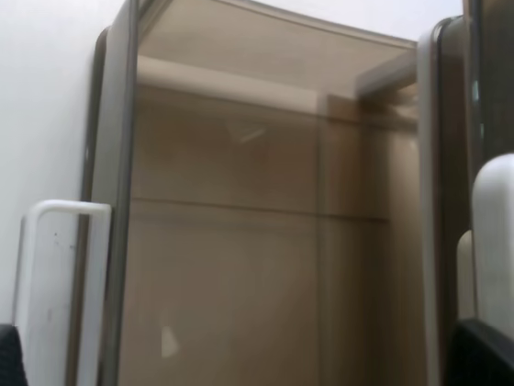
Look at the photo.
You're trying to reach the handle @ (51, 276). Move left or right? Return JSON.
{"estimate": "left"}
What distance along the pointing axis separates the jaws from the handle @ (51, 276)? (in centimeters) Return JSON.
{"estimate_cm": 15.8}
